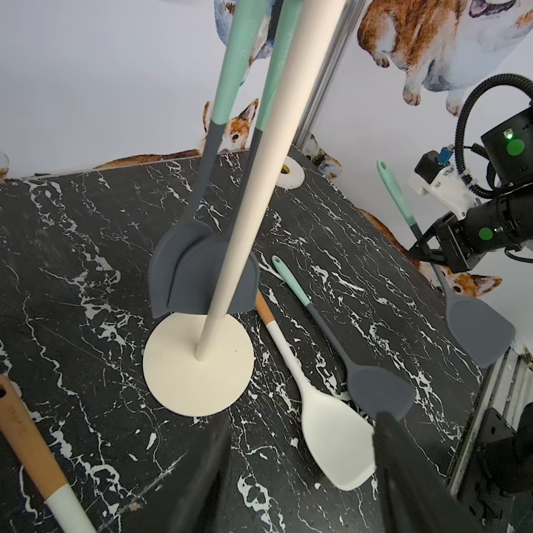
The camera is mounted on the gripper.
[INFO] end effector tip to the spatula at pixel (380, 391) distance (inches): 15.7
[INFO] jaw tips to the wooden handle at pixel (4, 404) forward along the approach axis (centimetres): 12.7
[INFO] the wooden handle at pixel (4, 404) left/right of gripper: left
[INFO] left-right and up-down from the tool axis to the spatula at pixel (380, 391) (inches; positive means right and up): (4.5, -11.1)
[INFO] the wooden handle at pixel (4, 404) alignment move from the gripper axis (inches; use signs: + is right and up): (-10.9, -5.8)
